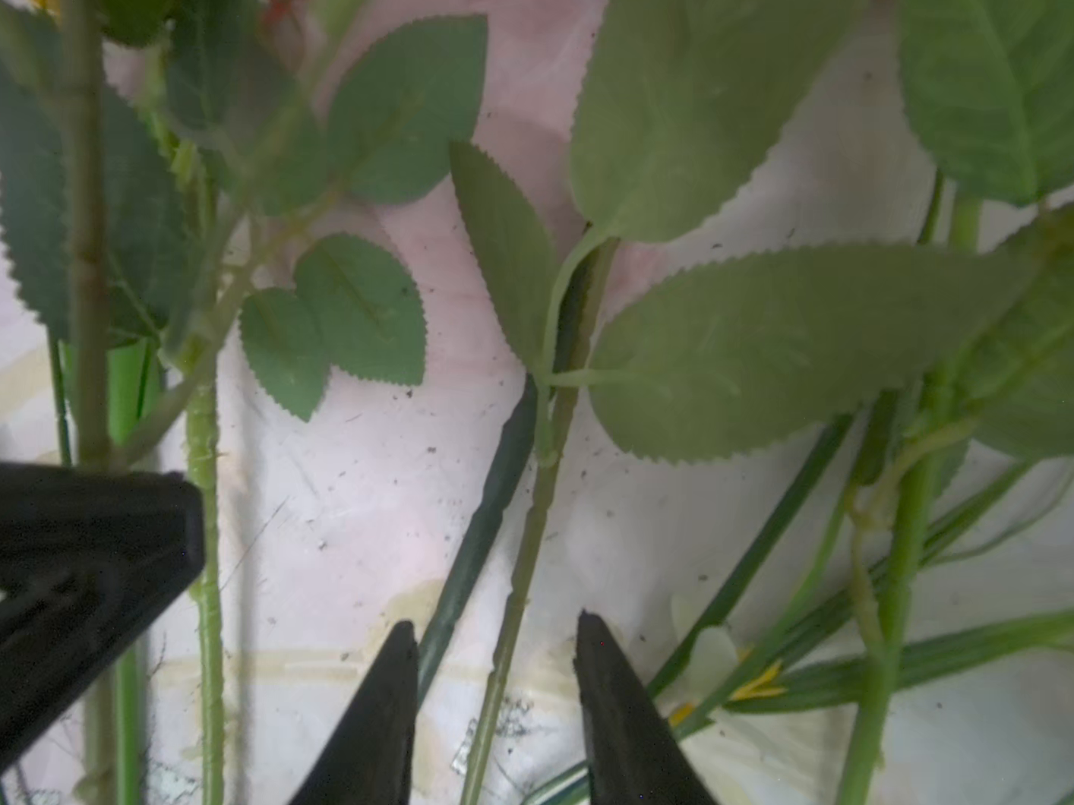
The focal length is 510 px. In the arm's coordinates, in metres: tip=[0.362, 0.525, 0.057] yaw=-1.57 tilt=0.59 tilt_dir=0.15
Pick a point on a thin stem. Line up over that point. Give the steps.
Thin stem: pixel (520, 600)
Going straight down, the gripper lands at: (505, 594)
Error right in the image ≈ 0.004 m
Error up in the image ≈ -0.001 m
Image right, in the arm's axes = (cos(yaw), sin(yaw)) = (cos(-1.57), sin(-1.57)) = (0.001, -1.000)
Image up, in the arm's axes = (-sin(yaw), cos(yaw)) = (1.000, 0.001)
Move = error right · image right + error up · image up = 0.004 · (0.001, -1.000) + (-0.001) · (1.000, 0.001) = (-0.001, -0.004) m
Goal = tip + move = (0.362, 0.525) + (-0.001, -0.004) = (0.361, 0.521) m
Distance to move = √((-0.001)² + (-0.004)²) = 0.004 m
Lined up before the move (within 0.02 m)? 0.004 < 0.02, so yes
